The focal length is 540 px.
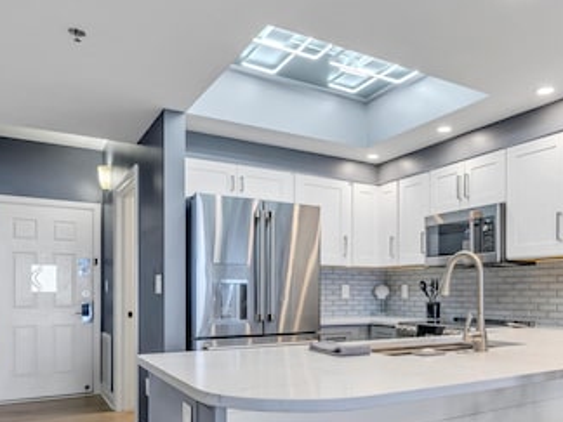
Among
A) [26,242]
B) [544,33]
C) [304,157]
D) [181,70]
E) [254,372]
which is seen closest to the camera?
[254,372]

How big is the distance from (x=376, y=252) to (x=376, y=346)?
2.83 m

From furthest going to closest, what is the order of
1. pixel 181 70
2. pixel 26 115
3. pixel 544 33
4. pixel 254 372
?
pixel 26 115 > pixel 181 70 > pixel 544 33 > pixel 254 372

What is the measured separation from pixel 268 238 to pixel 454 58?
1.65 metres

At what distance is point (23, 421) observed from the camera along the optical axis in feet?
16.2

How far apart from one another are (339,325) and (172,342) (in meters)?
1.72

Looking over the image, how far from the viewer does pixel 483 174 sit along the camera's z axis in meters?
3.73

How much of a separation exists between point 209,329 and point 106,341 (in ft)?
9.37

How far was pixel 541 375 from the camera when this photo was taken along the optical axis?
1.33m

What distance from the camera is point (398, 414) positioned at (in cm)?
152

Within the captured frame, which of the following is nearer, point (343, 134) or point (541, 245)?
point (541, 245)

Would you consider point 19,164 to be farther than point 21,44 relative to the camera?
Yes

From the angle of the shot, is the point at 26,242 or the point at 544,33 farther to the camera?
the point at 26,242

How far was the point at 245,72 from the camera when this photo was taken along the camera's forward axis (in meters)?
4.10

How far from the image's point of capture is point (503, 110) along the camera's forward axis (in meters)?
3.44

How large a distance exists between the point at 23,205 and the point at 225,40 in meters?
4.15

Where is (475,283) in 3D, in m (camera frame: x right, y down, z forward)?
(1.62, 0.60, 4.22)

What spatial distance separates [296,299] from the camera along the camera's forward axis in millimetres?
3705

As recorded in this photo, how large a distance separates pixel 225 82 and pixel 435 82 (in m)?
1.48

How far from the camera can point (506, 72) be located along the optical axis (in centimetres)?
285

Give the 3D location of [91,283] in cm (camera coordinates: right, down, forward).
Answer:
(-201, 84, 622)

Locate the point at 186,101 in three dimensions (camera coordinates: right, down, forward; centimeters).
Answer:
(-53, -63, 348)

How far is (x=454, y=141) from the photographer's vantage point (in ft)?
13.3
